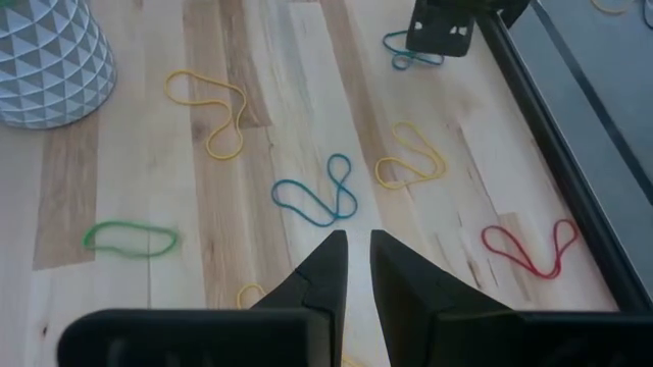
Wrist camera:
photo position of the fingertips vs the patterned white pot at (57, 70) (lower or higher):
lower
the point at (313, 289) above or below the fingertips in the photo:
below
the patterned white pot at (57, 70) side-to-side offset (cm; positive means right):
-24
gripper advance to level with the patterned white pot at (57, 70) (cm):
19
